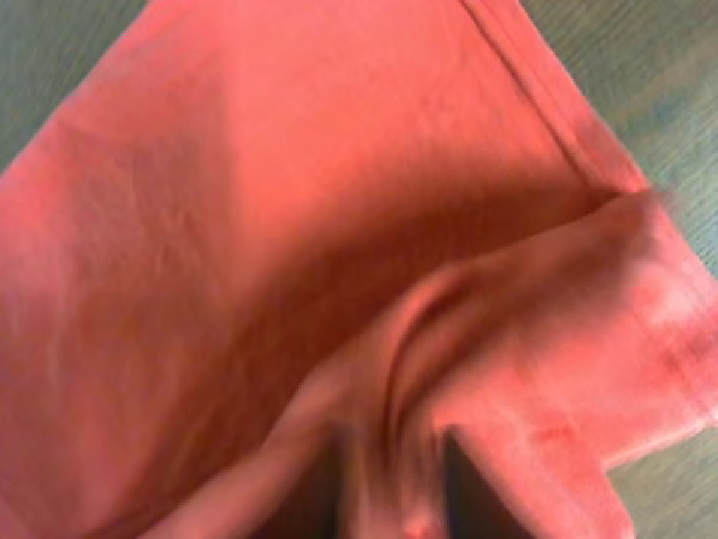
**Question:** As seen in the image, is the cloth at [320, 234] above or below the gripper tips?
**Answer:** In the image, the cloth at [320, 234] is above the gripper tips.

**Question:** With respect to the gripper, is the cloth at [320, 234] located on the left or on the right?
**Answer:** That's left.

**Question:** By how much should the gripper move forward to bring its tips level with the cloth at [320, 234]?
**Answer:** I'd say 10.5 centimeters.

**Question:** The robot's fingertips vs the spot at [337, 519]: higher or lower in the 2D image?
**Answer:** In the 2D image, the robot's fingertips appear higher than the spot at [337, 519].

